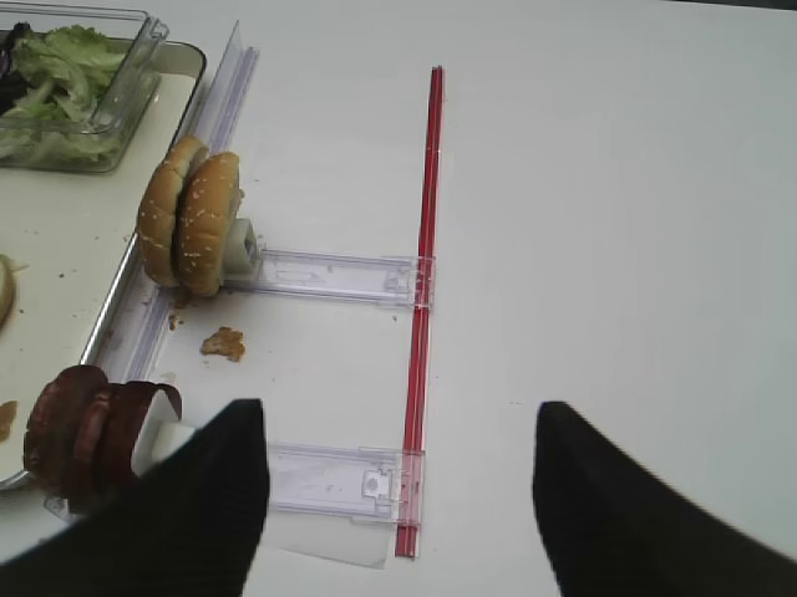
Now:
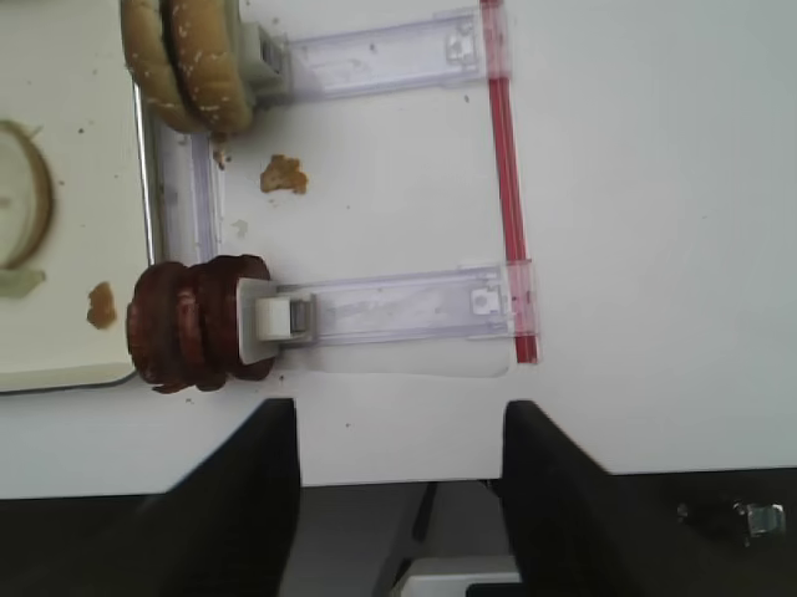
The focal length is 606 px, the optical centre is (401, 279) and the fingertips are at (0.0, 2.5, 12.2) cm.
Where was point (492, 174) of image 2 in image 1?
[404, 377]
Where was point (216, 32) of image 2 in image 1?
[220, 201]
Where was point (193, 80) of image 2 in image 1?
[188, 229]
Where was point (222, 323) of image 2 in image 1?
[124, 430]
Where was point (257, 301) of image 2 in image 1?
[164, 424]
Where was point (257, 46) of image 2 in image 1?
[243, 235]
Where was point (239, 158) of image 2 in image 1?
[190, 324]
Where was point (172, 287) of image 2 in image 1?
[92, 389]
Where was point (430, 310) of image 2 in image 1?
[322, 485]
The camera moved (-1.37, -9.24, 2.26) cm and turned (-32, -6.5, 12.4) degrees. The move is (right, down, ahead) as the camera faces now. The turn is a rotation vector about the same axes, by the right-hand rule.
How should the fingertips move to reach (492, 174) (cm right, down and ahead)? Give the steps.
Same point in image 1: (404, 377)
Lens distortion: small
With the camera's turn undone = (404, 377) rotated by (32, 6.5, -12.4) degrees = (460, 14)
Shift in y = 14 - 174 = -160 px
Pixels from centre = 14 - 279 = -265 px
Depth = (focal length × move down - pixels from centre × move ahead) / shift = (606 × (-9.24) - (-265) × 2.26) / (-160) = (-5599.44 - (-598.9)) / (-160) = -5000.54 / (-160) = 31.3 cm
Right of the camera = (x - centre x) × depth / focal length = (492 - 401) × 31.3 / 606 = 4.7 cm
Down from the camera = (y - centre y) × depth / focal length = (174 - 279) × 31.3 / 606 = -5.4 cm
From the fingertips = (right, down, depth) - fingertips = (4.7, -5.4, 31.3) - (0.0, 2.5, 12.2) = (4.7, -7.9, 19.1) cm
Between the fingers? no
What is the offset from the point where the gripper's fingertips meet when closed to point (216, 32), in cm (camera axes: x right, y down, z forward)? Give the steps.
Same point in image 1: (220, 201)
Lens distortion: small
With the camera's turn undone = (220, 201) rotated by (32, 6.5, -12.4) degrees = (201, -155)
Shift in y = -155 - 32 = -187 px
Pixels from centre = -155 - 279 = -434 px
Depth = (focal length × move down - pixels from centre × move ahead) / shift = (606 × (-9.24) - (-434) × 2.26) / (-187) = (-5599.44 - (-980.84)) / (-187) = -4618.6 / (-187) = 24.7 cm
Right of the camera = (x - centre x) × depth / focal length = (216 - 401) × 24.7 / 606 = -7.5 cm
Down from the camera = (y - centre y) × depth / focal length = (32 - 279) × 24.7 / 606 = -10.1 cm
From the fingertips = (right, down, depth) - fingertips = (-7.5, -10.1, 24.7) - (0.0, 2.5, 12.2) = (-7.5, -12.6, 12.5) cm
Between the fingers? no
